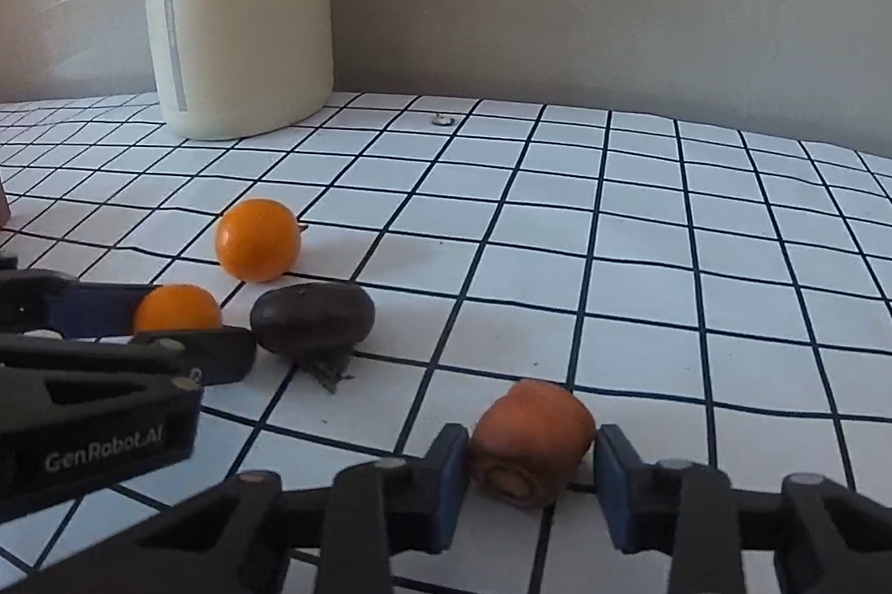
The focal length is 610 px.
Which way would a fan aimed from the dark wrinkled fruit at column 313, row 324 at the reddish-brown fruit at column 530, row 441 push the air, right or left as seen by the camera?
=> right
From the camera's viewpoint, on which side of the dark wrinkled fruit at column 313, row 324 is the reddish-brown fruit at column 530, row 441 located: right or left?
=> right
